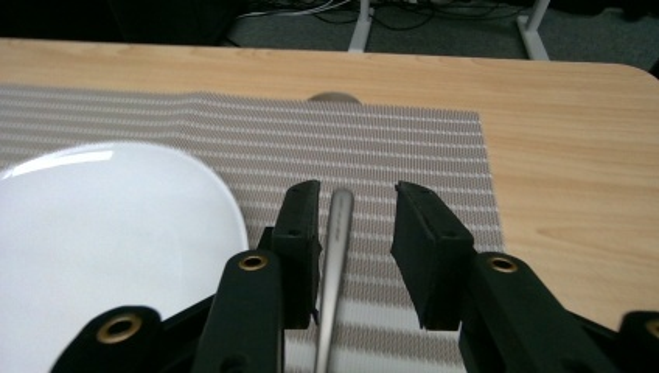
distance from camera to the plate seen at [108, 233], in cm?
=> 19.3 cm
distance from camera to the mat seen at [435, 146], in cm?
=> 22.9 cm
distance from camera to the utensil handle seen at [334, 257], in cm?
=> 18.2 cm
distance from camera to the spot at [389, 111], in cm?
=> 25.4 cm
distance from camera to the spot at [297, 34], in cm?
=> 155.9 cm
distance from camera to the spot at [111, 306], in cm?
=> 16.6 cm
